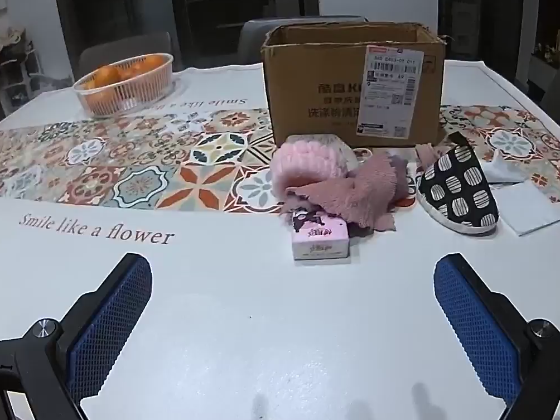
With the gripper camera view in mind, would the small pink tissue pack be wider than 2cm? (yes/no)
yes
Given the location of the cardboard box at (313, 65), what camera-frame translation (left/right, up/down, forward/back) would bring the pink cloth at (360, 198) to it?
3.9cm to the left, 15.5cm up, 9.3cm forward
